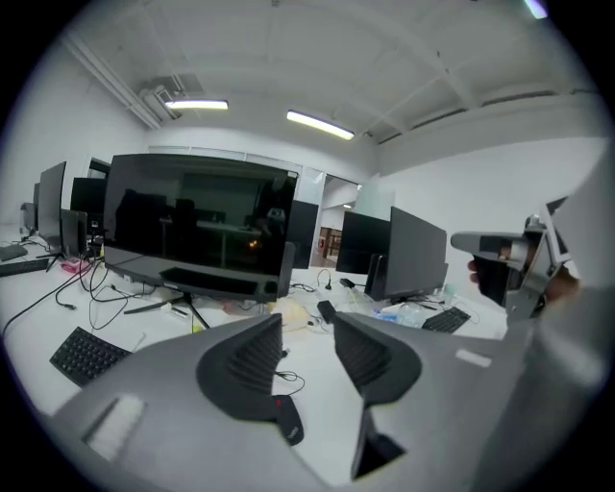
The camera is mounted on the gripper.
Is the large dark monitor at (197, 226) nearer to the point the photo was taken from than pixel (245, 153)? yep
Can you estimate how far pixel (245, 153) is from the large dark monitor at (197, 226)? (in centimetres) About 281.5 cm, straight-line.
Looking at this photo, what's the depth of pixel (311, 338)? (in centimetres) Its depth is about 40.0 cm.
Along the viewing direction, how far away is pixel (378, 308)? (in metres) Depth: 0.624 m.
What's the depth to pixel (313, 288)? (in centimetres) Approximately 75.8 cm.
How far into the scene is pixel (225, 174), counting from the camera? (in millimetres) Approximately 299 mm.
